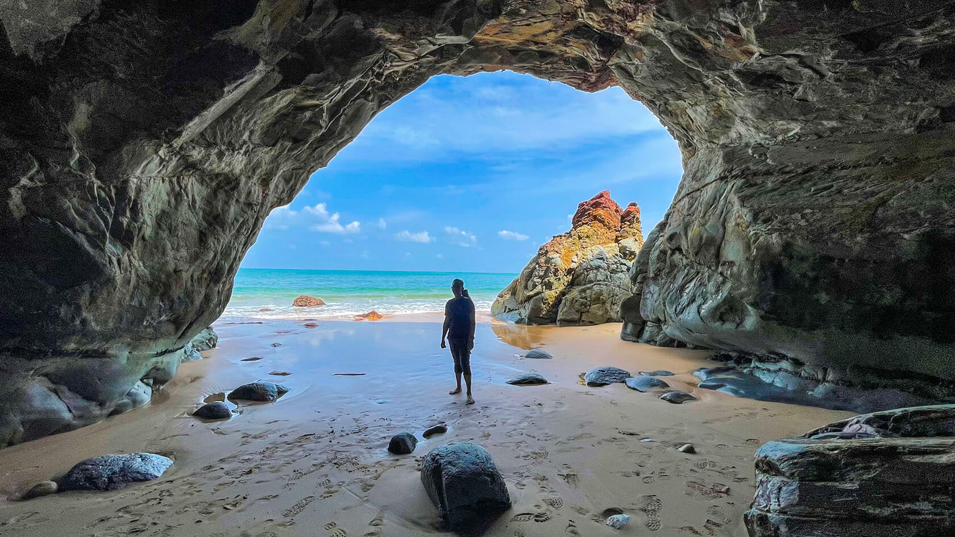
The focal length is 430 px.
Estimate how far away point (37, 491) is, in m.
3.277
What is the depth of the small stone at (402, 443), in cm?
403.1
